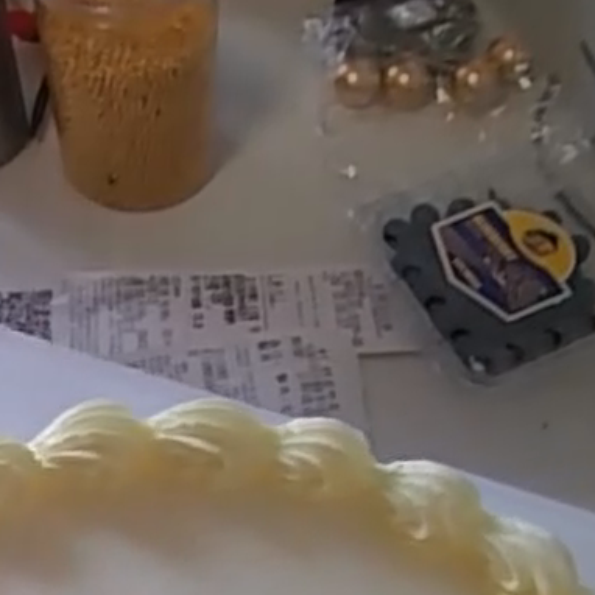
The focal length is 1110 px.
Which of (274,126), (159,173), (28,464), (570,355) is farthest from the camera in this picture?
(274,126)

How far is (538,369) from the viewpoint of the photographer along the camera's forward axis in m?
0.507

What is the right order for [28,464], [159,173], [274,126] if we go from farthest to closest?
1. [274,126]
2. [159,173]
3. [28,464]

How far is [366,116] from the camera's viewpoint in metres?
0.622

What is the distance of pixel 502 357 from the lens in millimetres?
504

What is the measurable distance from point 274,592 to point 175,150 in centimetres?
35.8

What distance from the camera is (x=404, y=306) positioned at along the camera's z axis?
54.5cm

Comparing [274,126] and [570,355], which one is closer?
[570,355]

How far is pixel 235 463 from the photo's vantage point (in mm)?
233

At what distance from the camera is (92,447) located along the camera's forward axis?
0.227 metres

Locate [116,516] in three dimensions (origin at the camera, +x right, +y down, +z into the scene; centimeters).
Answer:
(-3.8, 4.6, 23.0)

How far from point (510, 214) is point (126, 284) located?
0.633 feet

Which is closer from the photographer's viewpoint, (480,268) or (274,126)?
(480,268)

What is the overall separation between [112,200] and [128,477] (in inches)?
14.35

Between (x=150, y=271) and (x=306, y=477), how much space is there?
0.334m

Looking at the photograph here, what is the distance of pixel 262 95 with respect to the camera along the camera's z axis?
2.082 feet

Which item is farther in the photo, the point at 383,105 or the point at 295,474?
the point at 383,105

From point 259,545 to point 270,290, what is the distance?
0.333 meters

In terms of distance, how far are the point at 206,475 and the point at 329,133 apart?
0.397 m

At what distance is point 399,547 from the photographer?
0.230 m

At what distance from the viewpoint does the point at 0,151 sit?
0.592 meters

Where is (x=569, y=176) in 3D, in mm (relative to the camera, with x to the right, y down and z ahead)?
(146, -65, 608)

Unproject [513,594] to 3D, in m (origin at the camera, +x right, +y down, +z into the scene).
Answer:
(0.044, 0.060, 0.225)
